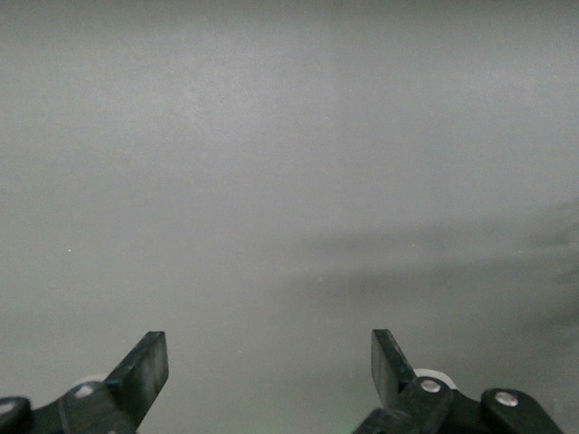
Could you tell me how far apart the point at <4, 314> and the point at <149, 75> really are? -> 0.456 meters.
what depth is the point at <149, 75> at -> 0.506 meters.
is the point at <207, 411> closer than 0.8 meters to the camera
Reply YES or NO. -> YES.
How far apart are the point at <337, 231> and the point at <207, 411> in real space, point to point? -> 0.393 meters.
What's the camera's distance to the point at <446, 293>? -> 0.578 meters.
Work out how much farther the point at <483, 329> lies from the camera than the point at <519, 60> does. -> 0.079 meters.
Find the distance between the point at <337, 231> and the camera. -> 0.555 meters.
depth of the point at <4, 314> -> 0.571 meters.
